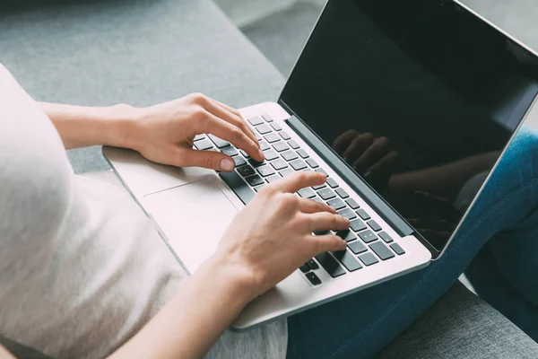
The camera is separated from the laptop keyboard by eighty-nine centimetres.
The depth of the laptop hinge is ninety-one centimetres.
